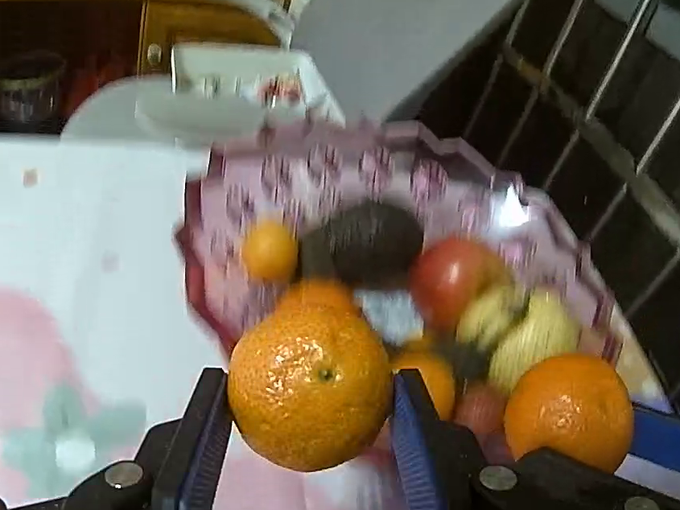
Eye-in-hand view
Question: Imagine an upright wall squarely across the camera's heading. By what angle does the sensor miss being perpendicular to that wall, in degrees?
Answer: Roughly 48°.

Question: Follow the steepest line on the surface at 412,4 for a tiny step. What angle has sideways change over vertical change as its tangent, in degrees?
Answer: Roughly 20°.

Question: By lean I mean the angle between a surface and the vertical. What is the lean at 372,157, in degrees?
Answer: Roughly 39°.

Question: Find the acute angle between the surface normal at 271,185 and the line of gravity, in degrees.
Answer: Roughly 44°.

